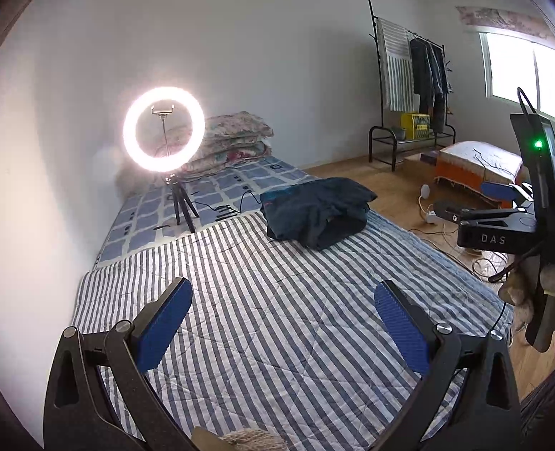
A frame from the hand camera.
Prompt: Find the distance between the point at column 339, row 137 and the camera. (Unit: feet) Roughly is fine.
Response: About 7 ft.

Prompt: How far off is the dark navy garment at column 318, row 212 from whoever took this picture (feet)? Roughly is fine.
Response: About 2 ft.

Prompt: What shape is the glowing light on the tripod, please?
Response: A round ring

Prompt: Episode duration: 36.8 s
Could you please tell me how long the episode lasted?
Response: 36.8 seconds

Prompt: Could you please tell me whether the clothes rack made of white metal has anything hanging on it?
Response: The clothes rack is actually black, and it does have clothes hanging on it.

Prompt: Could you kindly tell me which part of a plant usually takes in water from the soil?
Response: The roots

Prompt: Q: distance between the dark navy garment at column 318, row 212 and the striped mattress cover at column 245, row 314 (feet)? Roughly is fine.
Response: About 1 ft.

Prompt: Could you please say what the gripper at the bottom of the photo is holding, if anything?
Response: Nothing that can be seen

